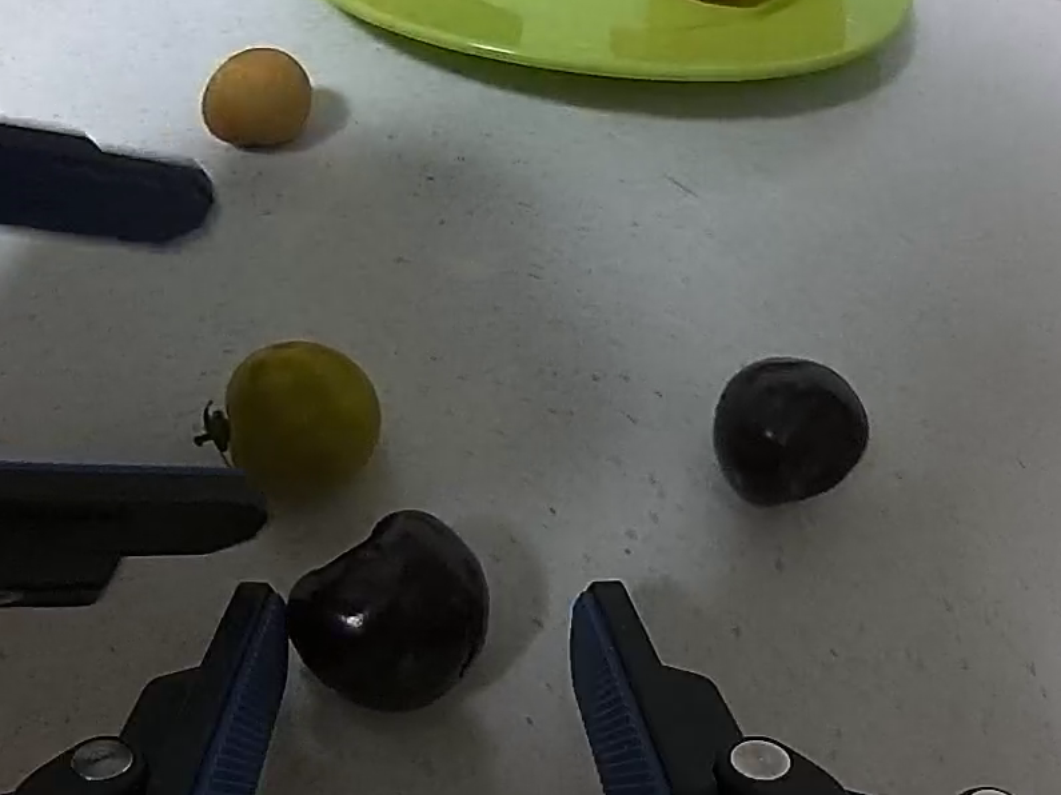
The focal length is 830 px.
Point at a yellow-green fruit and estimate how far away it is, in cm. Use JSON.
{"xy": [294, 424], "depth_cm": 13.4}
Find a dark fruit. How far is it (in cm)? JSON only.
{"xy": [390, 623], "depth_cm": 11.3}
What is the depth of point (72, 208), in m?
0.12
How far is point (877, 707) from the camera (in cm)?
12.2
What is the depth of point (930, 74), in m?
0.22
